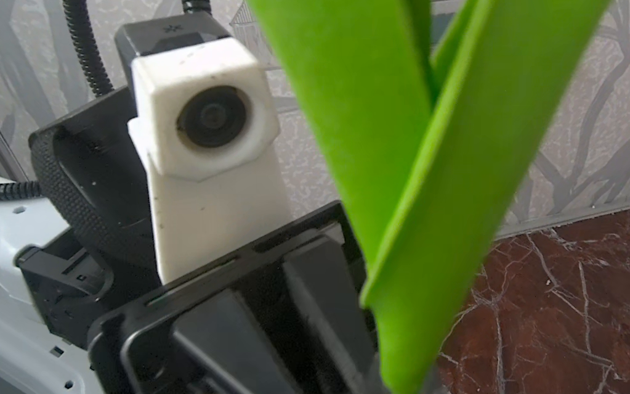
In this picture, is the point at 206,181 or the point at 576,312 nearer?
the point at 206,181

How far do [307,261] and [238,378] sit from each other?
0.040 m

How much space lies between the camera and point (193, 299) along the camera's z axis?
0.490 feet

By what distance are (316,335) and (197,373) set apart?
37mm

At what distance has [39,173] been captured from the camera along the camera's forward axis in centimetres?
21.0

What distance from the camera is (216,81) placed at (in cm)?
12.3

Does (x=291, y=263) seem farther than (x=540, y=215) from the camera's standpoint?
No

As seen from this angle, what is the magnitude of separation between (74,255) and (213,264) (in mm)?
146

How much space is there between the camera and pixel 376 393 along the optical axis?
8.3 cm

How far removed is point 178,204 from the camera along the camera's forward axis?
0.483 ft

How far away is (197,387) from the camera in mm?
149

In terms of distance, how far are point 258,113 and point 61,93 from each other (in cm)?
59.1

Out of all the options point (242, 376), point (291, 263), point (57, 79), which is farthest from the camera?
point (57, 79)

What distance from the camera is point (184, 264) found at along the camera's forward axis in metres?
0.164

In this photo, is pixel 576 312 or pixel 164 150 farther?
pixel 576 312

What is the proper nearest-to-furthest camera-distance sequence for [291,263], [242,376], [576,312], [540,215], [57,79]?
[242,376] → [291,263] → [576,312] → [57,79] → [540,215]

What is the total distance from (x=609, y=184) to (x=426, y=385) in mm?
791

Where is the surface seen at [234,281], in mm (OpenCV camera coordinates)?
(-25, 25, 151)

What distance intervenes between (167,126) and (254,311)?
67 millimetres

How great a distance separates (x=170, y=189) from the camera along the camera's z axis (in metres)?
0.143

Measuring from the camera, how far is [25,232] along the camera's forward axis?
11.76 inches

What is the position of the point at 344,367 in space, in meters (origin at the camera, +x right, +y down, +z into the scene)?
(0.010, 0.045, 0.128)

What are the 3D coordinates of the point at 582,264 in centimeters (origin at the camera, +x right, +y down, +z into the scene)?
(38.7, 9.5, 55.6)
